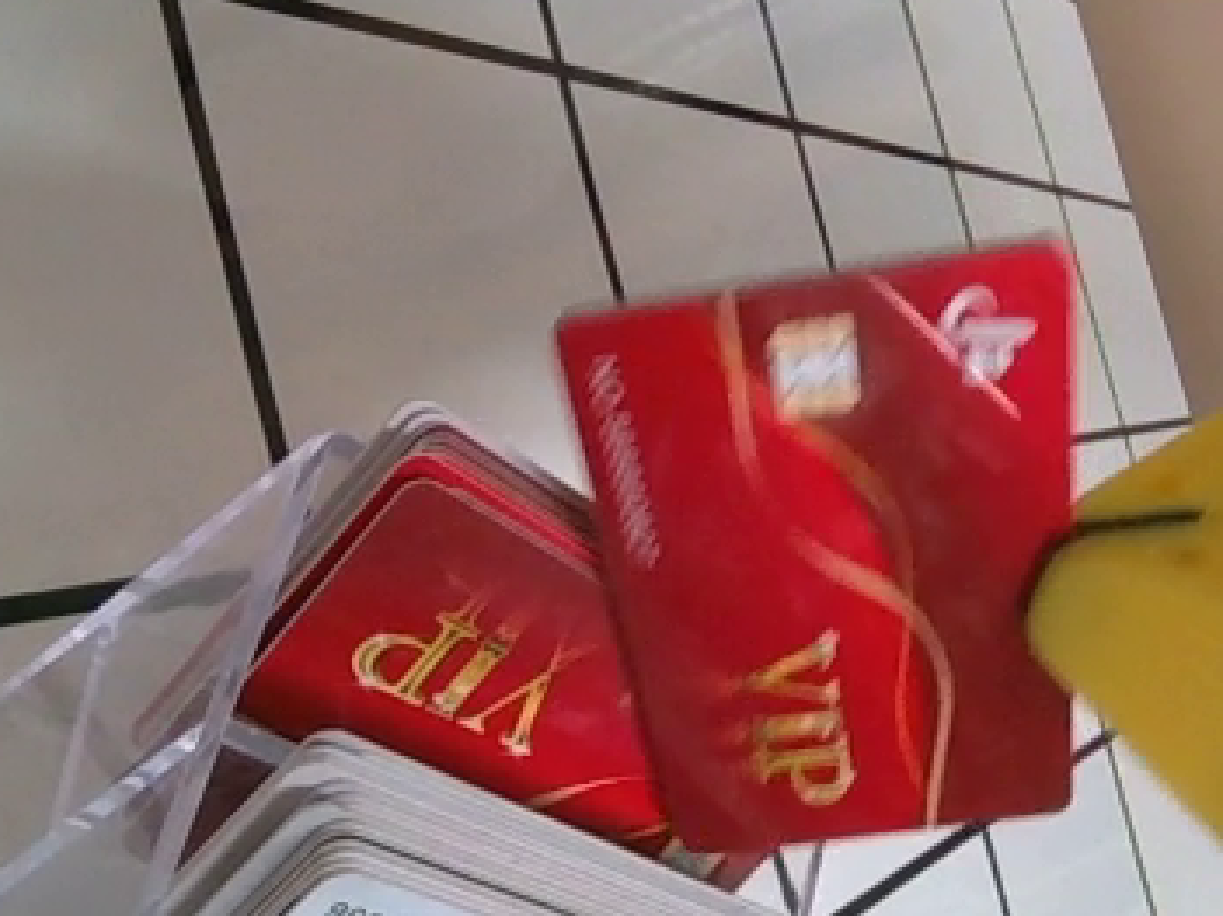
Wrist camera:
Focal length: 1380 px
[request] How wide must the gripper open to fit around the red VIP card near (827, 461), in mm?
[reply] 53
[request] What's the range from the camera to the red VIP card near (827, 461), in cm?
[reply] 15.3
